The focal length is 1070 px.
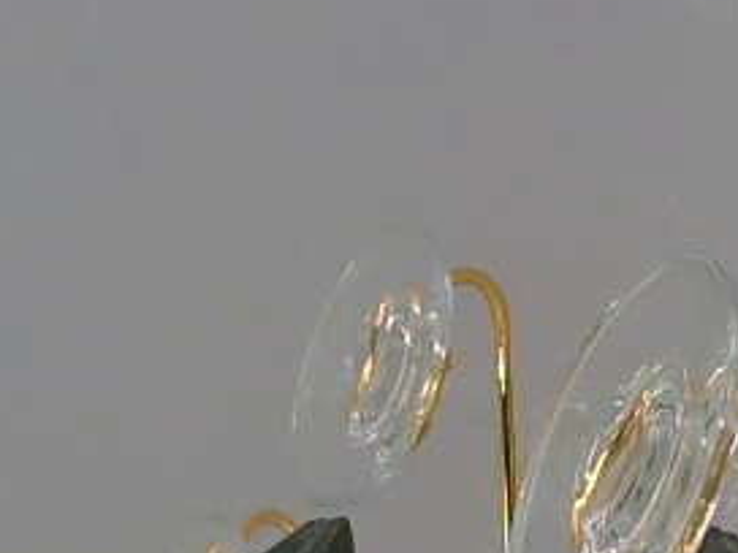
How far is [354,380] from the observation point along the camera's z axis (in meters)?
0.265

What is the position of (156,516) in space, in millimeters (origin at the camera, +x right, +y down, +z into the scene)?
(-97, 111, 498)

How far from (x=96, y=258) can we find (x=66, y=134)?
0.166ft

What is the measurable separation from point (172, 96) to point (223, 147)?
28mm

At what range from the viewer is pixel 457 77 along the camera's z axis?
487mm

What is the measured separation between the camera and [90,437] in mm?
480

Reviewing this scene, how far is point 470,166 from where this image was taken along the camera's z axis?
1.641 feet

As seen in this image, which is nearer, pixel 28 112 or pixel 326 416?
pixel 326 416

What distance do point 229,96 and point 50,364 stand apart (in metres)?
0.134

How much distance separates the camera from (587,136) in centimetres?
51.5

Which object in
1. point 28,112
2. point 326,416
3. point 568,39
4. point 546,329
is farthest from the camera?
point 546,329

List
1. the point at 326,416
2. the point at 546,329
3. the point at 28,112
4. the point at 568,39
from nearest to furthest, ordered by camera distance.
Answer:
1. the point at 326,416
2. the point at 28,112
3. the point at 568,39
4. the point at 546,329

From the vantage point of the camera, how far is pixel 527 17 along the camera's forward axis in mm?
489

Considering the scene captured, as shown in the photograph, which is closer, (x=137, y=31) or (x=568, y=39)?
(x=137, y=31)

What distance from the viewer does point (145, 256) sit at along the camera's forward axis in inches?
18.38

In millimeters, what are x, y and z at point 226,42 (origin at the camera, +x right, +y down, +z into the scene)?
(-55, -92, 454)

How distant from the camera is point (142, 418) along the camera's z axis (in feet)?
1.590

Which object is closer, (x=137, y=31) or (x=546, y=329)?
(x=137, y=31)

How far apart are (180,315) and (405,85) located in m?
0.140

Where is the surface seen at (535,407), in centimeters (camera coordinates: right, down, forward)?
(8.7, 6.8, 55.0)

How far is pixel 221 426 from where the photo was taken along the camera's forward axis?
49.7 cm

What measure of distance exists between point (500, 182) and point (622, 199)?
0.225ft

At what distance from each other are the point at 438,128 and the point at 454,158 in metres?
0.016
